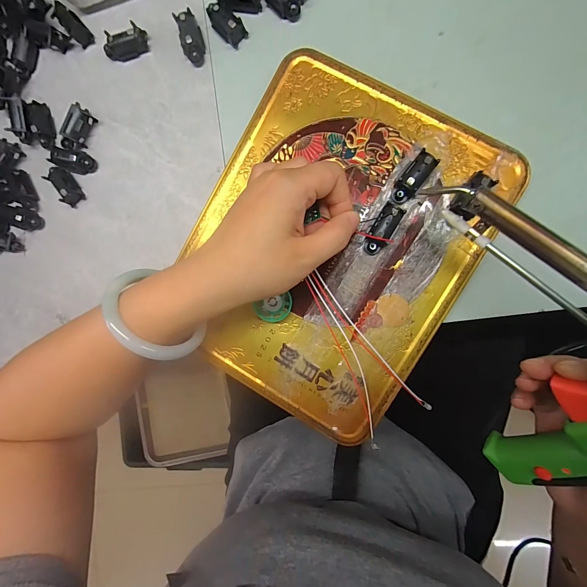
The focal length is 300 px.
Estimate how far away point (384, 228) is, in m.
0.20
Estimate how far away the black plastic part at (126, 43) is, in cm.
24.4
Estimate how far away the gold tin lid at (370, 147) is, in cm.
22.3
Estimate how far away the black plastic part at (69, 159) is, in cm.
25.4
